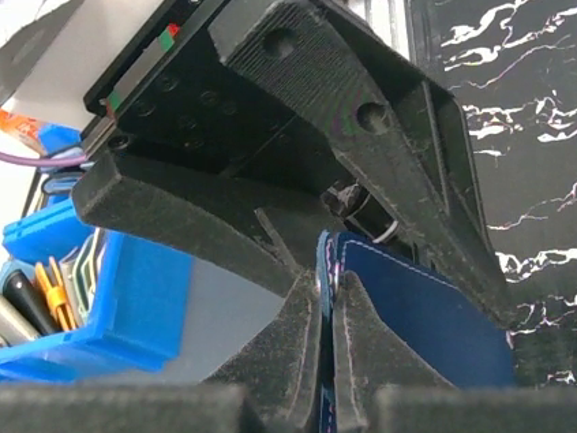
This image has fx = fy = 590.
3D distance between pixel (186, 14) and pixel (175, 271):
19.5 in
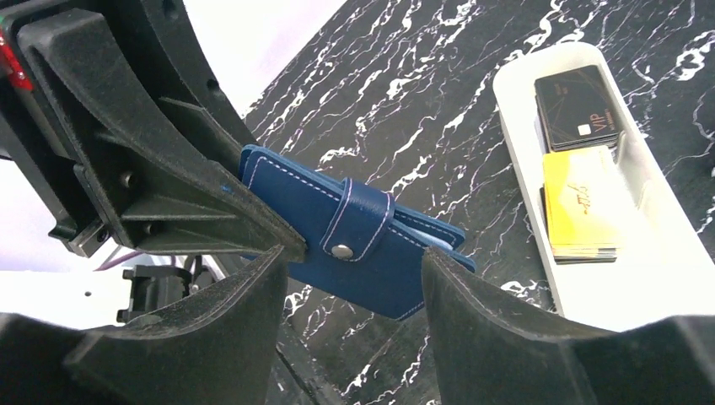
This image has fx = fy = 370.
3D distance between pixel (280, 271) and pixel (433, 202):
13.6 in
